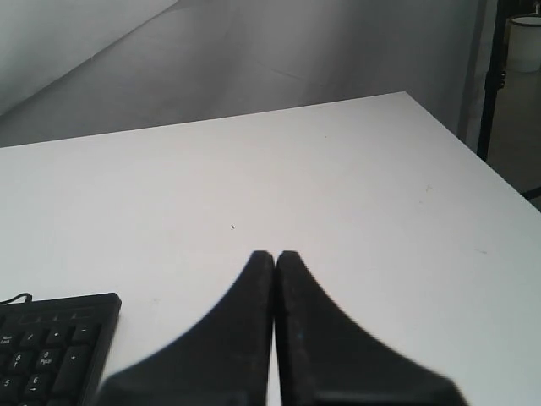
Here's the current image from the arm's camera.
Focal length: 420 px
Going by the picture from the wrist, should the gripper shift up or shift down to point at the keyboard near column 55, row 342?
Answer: Down.
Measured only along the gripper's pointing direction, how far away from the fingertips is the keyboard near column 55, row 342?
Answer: 158mm.
